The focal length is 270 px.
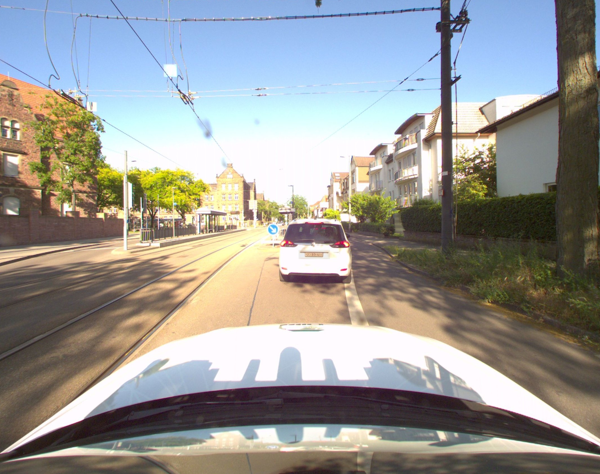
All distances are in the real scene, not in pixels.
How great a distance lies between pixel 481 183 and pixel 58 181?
41927mm

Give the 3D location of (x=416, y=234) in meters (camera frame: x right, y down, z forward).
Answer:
(7.45, -0.21, 17.47)

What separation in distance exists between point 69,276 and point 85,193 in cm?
3671

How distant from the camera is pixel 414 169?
25474 millimetres

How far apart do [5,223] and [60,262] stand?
12.0 meters

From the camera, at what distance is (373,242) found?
18685 mm

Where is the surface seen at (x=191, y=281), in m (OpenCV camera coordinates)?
(-2.85, 1.15, 7.19)

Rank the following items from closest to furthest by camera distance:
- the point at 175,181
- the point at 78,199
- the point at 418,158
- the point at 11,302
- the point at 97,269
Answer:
the point at 11,302 < the point at 97,269 < the point at 418,158 < the point at 78,199 < the point at 175,181

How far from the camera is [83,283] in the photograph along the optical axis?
7.48 m

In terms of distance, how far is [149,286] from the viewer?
267 inches

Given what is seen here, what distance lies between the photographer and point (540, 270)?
4.88 meters

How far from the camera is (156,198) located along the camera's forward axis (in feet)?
169

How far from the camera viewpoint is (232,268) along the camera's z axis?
907cm

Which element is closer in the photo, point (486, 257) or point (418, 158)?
point (486, 257)

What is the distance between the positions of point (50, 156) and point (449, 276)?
45.4 meters

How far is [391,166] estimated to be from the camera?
3302 cm

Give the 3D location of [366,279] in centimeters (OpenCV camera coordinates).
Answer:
(175, 109, 725)

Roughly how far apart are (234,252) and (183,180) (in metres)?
50.7

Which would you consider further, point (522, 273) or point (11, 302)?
point (11, 302)

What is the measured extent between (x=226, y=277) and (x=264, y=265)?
2.18m

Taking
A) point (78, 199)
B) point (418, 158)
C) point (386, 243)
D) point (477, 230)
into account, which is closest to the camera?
point (477, 230)

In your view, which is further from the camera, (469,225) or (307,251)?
(469,225)

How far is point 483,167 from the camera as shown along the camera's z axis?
1966 centimetres
